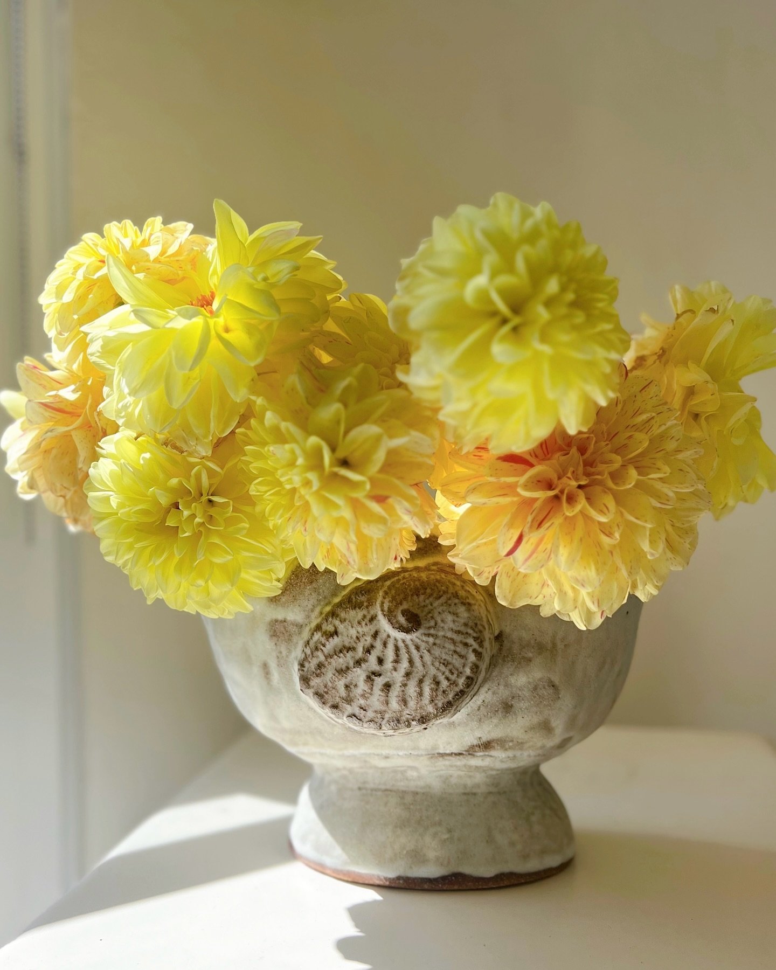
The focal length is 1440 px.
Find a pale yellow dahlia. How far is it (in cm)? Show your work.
Location: (582, 511)
Edge pixels: (456, 562), (694, 465)
Size in the image = √((694 − 456)² + (562 − 465)²) = 257 px
Real size ≈ 10.1 cm
Depth = focal length × real size ÷ size in the image = 1440 × 10.1 ÷ 257 = 56.6 cm
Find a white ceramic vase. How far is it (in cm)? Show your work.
Location: (422, 720)
Edge pixels: (213, 647), (556, 755)
Size in the image = √((556 − 213)² + (755 − 647)²) = 360 px
Real size ≈ 16.2 cm
Depth = focal length × real size ÷ size in the image = 1440 × 16.2 ÷ 360 = 64.8 cm
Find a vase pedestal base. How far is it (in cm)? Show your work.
Location: (432, 824)
Edge pixels: (293, 820), (570, 830)
Size in the image = √((570 − 293)² + (830 − 820)²) = 277 px
Real size ≈ 13.1 cm
Depth = focal length × real size ÷ size in the image = 1440 × 13.1 ÷ 277 = 68.1 cm
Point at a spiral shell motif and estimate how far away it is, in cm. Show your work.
Location: (399, 651)
Edge pixels: (305, 693), (488, 608)
Size in the image = √((488 − 305)² + (693 − 608)²) = 202 px
Real size ≈ 8.6 cm
Depth = focal length × real size ÷ size in the image = 1440 × 8.6 ÷ 202 = 61.3 cm
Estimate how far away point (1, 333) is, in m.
0.84
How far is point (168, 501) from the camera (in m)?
0.58
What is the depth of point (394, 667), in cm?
60.9
